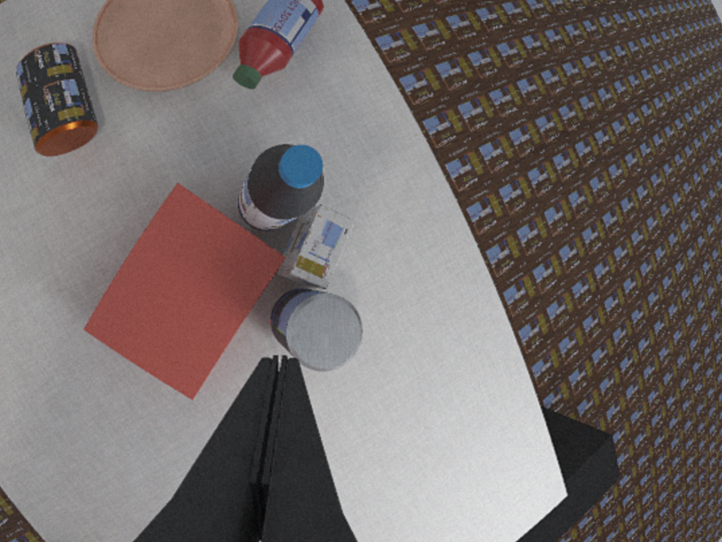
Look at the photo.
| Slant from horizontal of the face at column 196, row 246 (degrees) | 0 |
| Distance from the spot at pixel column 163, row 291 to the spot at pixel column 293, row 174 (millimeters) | 193 |
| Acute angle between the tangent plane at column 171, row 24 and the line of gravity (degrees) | 90 |
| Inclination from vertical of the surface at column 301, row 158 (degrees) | 90 |
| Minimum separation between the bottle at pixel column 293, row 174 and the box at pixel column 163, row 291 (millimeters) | 13 |
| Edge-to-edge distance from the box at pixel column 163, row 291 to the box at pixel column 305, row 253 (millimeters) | 5 |
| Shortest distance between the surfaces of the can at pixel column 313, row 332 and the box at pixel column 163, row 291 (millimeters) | 26 |
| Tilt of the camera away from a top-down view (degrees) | 20 |
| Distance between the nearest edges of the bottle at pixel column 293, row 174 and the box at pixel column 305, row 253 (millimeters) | 10 |
